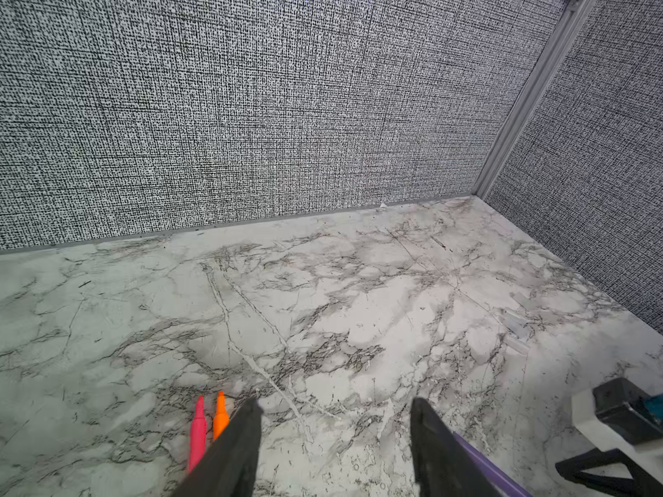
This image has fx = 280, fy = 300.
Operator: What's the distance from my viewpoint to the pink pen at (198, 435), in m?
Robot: The camera is 0.273 m from the pink pen at (198, 435).
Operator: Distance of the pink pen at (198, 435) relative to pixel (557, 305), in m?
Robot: Around 0.635 m, point to point.
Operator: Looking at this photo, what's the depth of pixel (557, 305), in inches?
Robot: That's 21.2 in.
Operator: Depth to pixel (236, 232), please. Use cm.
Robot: 51.9 cm from the camera.
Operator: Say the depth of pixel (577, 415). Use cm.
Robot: It's 22.6 cm away.
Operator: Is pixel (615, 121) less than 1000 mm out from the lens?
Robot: Yes
